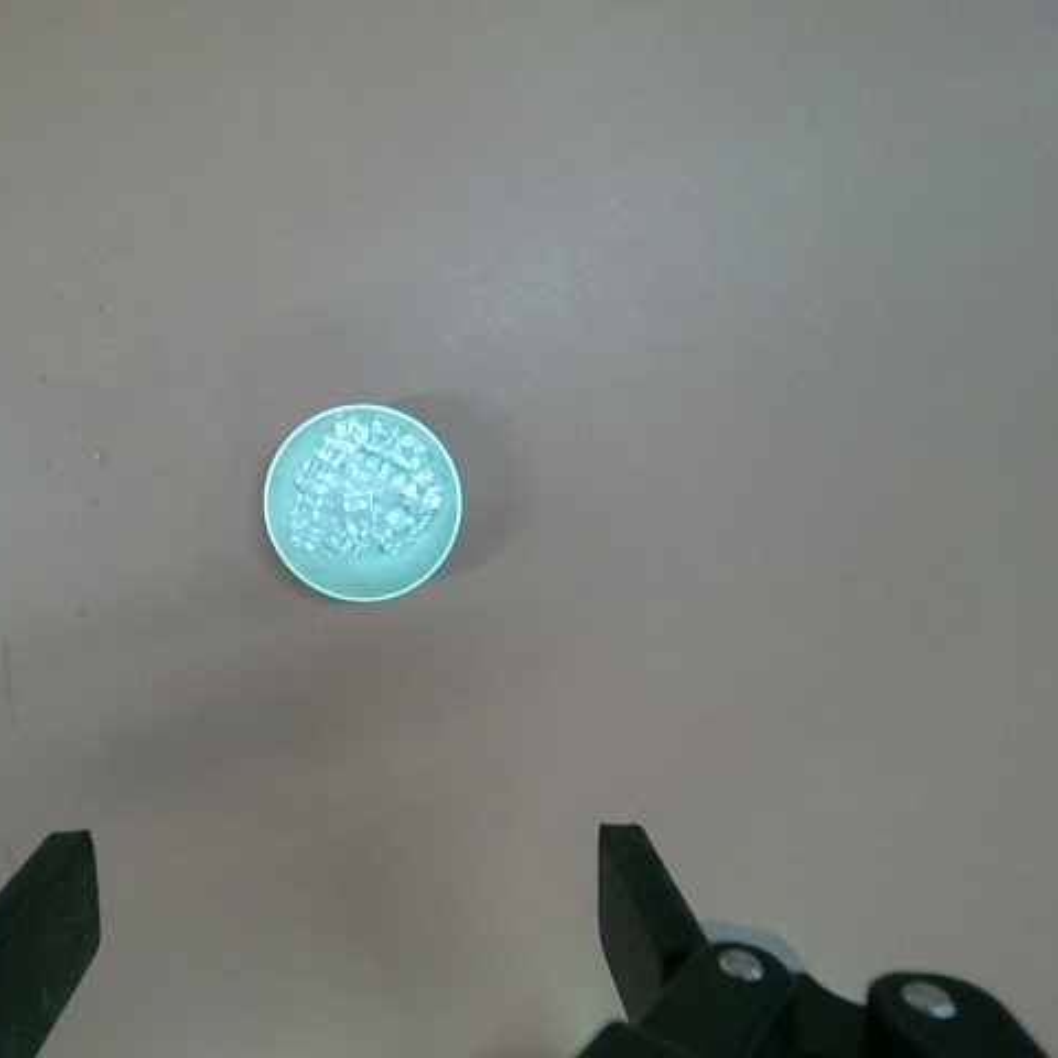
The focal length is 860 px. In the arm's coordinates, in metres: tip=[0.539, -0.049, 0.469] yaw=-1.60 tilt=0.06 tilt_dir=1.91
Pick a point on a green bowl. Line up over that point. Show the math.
Green bowl: pixel (382, 578)
Where the gripper would land: (420, 529)
Gap right in the image ~ -0.027 m
Gap up in the image ~ -0.034 m
Image right, in the arm's axes = (cos(yaw), sin(yaw)) = (cos(-1.60), sin(-1.60)) = (-0.029, -1.000)
Image up, in the arm's axes = (-sin(yaw), cos(yaw)) = (1.000, -0.029)
Move = gap right * image right + gap up * image up = -0.027 * (-0.029, -1.000) + (-0.034) * (1.000, -0.029) = (-0.033, 0.028) m
Target = tip + move = (0.539, -0.049) + (-0.033, 0.028) = (0.506, -0.021) m
Length of the move = sqrt((-0.033)**2 + 0.028**2) = 0.043 m
Already lined up (within 0.02 m)? 0.043 >= 0.02, so no
